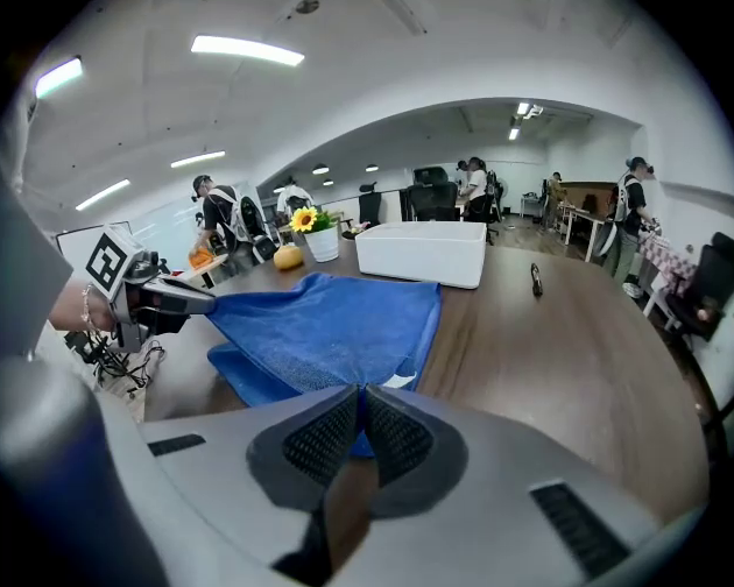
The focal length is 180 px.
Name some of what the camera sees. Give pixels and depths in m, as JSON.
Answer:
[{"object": "towel", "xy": [324, 327], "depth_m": 0.218}]

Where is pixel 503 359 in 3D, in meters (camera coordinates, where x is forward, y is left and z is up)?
(0.152, -0.146, -0.069)

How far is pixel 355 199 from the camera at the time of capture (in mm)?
2831

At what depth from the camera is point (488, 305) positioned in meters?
0.235

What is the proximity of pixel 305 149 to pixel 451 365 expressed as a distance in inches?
162.48

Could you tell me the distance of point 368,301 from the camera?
0.262 m

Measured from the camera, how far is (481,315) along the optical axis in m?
0.220

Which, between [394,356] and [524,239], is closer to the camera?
[394,356]

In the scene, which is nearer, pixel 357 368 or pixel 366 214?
pixel 357 368

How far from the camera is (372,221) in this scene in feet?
8.819

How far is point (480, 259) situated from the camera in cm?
25.6

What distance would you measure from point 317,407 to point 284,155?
4.676 m

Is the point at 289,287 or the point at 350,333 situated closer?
the point at 350,333

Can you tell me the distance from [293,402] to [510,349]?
0.216m

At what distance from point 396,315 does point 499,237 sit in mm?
3982

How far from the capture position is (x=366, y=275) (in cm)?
39.7

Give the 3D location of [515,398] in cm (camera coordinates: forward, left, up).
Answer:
(11.4, -13.2, -9.2)

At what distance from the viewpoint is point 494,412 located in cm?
11.0
